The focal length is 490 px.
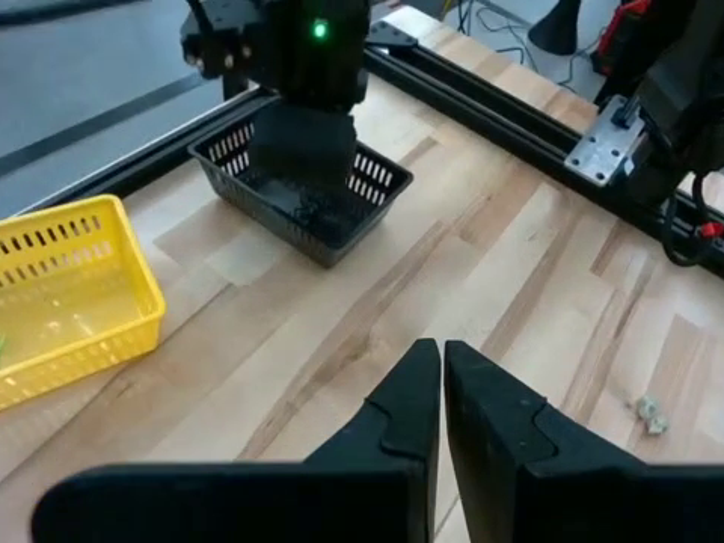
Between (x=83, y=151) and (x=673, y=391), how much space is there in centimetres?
173.7

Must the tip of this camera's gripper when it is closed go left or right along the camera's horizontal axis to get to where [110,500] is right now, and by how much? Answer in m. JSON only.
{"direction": "left", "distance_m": 0.036}

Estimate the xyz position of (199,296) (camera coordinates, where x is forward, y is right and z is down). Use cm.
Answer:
(38.4, -12.3, 1.9)

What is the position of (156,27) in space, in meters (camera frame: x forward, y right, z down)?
(2.055, -0.836, -0.995)

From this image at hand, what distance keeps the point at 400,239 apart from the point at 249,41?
0.210 m

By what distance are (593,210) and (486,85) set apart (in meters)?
0.205

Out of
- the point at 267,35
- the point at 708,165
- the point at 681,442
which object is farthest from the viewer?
the point at 708,165

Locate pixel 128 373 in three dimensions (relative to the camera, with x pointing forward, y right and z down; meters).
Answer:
(0.343, -0.158, 0.069)

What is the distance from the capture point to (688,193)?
52.1 cm

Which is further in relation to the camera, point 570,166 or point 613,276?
point 570,166

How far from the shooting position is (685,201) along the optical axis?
503 millimetres

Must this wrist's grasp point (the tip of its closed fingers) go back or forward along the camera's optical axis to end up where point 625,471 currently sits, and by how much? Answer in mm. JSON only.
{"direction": "back", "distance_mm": 71}

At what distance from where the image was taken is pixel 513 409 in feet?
0.230

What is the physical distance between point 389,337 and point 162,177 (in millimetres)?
251

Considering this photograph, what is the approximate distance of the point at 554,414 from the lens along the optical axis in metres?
0.070

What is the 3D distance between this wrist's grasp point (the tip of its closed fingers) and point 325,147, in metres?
0.206

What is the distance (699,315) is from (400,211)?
0.989ft

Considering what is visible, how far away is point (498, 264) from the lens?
0.442 m

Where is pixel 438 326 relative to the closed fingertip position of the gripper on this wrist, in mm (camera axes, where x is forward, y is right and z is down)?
(287, 44, 25)

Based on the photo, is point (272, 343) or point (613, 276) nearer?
point (272, 343)

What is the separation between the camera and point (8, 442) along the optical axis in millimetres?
308

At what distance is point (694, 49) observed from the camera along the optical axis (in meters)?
0.374

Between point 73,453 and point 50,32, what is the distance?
2.173m

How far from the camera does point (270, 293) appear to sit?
394mm

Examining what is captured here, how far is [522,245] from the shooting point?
461 mm

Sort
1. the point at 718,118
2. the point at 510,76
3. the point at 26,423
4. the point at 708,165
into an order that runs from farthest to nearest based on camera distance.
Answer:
the point at 510,76 > the point at 708,165 > the point at 718,118 > the point at 26,423

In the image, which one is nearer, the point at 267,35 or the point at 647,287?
the point at 267,35
